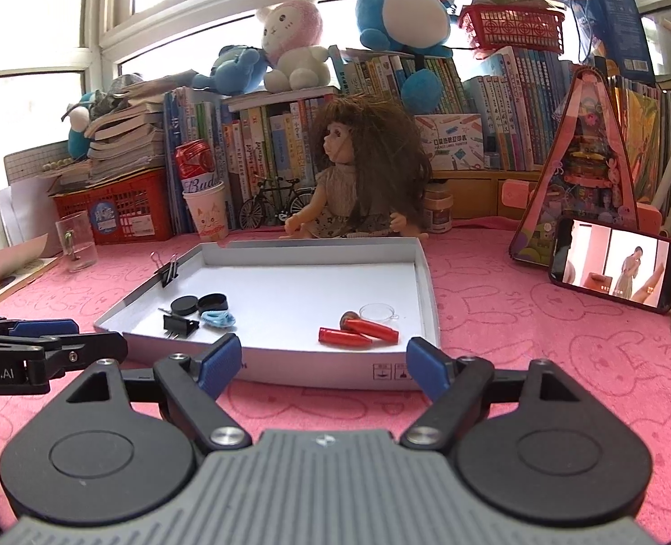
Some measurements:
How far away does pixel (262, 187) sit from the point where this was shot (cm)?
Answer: The camera is 60.7 cm from pixel (262, 187).
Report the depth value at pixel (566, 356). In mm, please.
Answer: Approximately 220 mm.
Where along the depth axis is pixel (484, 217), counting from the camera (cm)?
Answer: About 52.1 cm.
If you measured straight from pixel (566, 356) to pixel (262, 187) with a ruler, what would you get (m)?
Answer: Estimated: 0.554 m.
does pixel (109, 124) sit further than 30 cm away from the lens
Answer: Yes
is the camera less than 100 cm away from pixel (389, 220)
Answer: Yes
